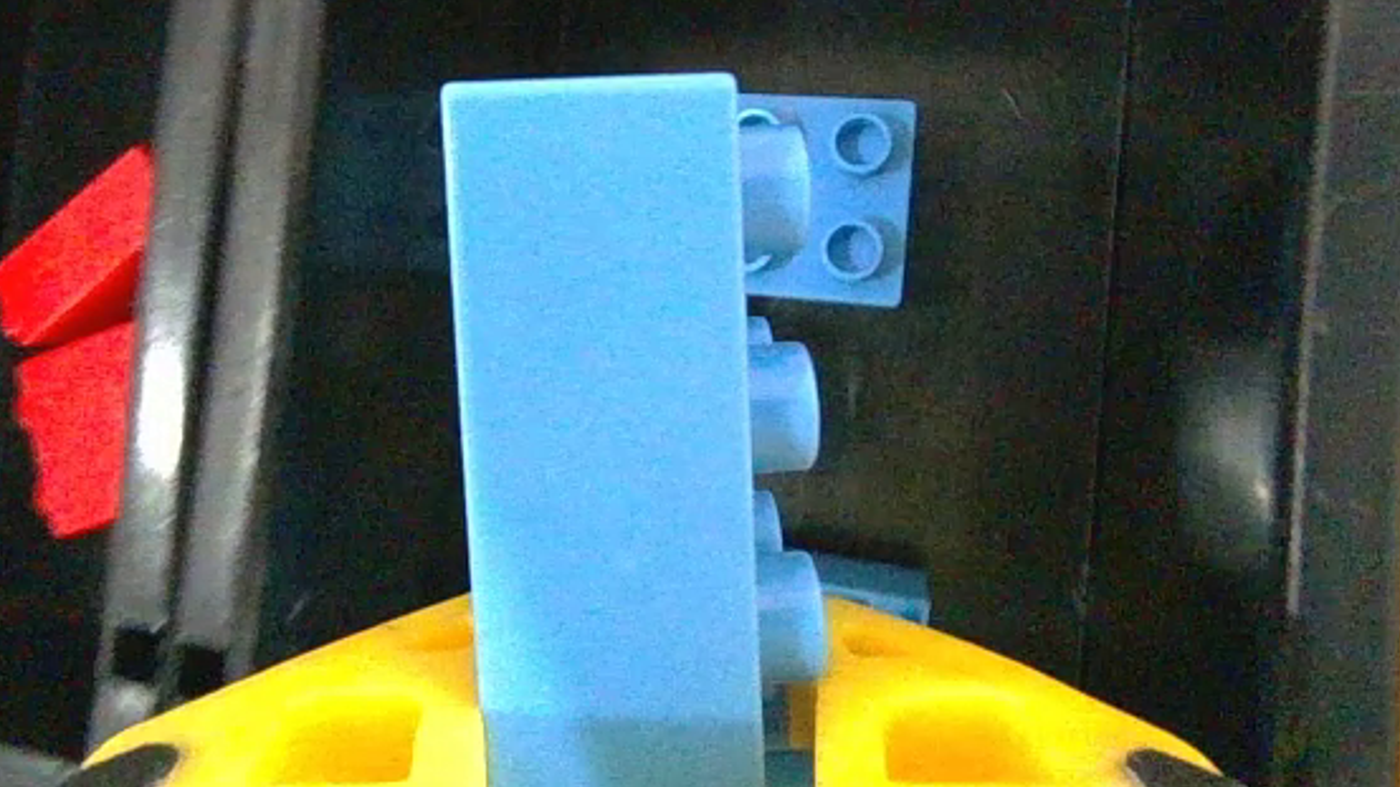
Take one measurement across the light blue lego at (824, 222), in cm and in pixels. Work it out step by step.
Actual span ≈ 3.1 cm
Opposite edges: (822, 298), (828, 96)
Span in the image = √((828 − 822)² + (298 − 96)²) = 202 px
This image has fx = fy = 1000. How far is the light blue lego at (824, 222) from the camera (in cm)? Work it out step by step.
Depth = focal length × actual span ÷ span in the image = 1000 × 3.1 ÷ 202 = 15.3 cm
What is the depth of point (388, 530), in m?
0.136
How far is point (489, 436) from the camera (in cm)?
6.5
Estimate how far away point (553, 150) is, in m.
0.063
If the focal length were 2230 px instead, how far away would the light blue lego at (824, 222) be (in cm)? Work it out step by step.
Depth = focal length × actual span ÷ span in the image = 2230 × 3.1 ÷ 202 = 34.2 cm
